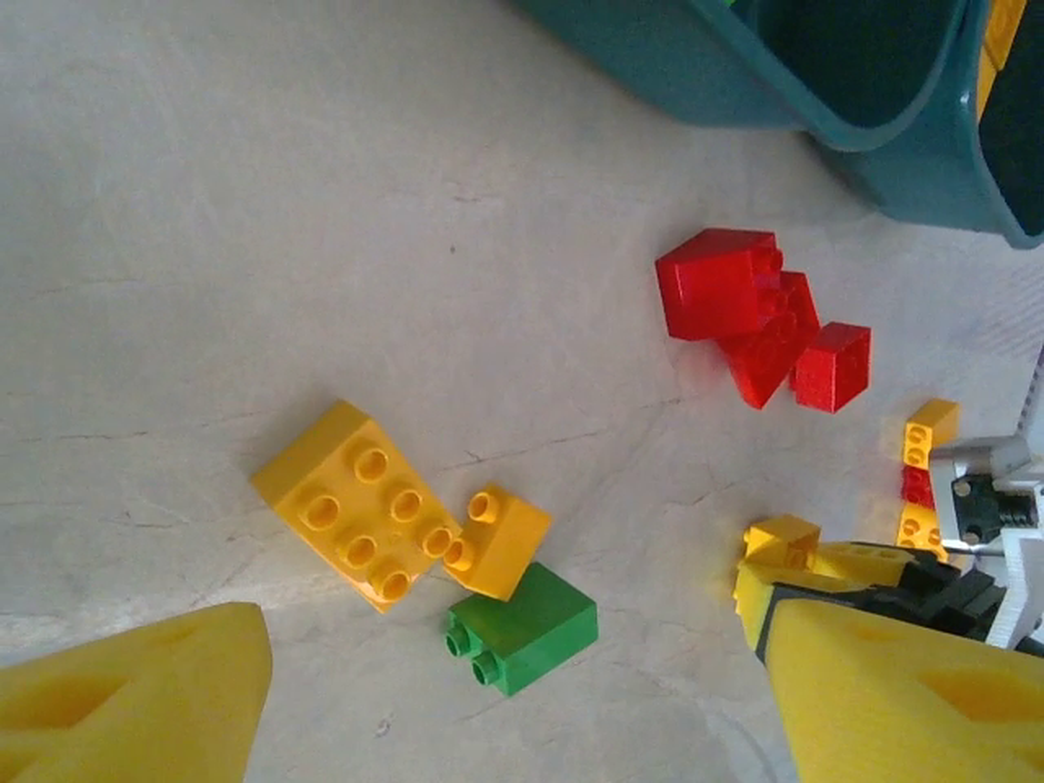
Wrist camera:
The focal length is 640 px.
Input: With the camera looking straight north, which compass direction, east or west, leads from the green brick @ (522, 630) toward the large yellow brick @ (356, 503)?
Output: West.
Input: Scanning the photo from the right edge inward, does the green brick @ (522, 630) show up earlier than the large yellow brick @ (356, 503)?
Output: Yes.
